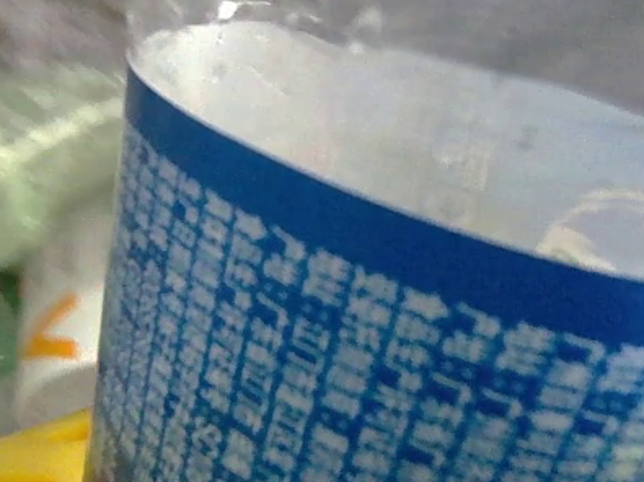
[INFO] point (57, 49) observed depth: 50.1 cm
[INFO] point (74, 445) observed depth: 7.6 cm
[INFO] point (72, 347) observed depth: 26.2 cm
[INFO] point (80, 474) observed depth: 7.0 cm
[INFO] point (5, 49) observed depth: 46.7 cm
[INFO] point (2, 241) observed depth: 17.5 cm
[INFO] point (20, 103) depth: 17.0 cm
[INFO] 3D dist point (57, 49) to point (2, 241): 38.1 cm
